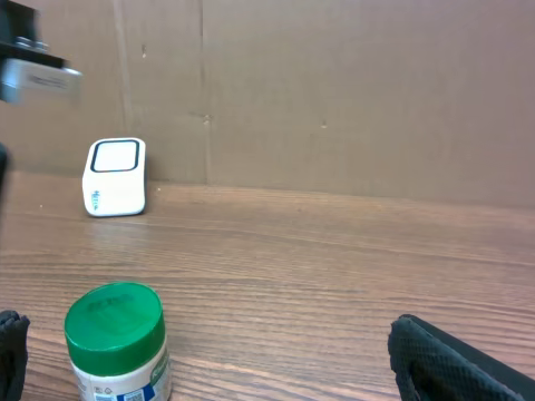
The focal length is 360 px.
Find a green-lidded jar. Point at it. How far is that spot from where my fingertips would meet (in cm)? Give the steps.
Where the fingertips would meet: pixel (216, 331), depth ≈ 9.5 cm
Green-lidded jar: pixel (115, 329), depth ≈ 23.4 cm
Forward = object depth - fingertip depth = 23.4 - 9.5 = 13.9 cm
Right of the fingertips ≈ -6.6 cm
Down from the fingertips ≈ 5.0 cm
Straight-line distance = √(forward² + right² + down²) = √(13.9² + (-6.6)² + 5.0²) = 16.2 cm
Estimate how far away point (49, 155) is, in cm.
72.0
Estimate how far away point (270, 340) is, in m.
0.329
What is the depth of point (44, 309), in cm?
37.0
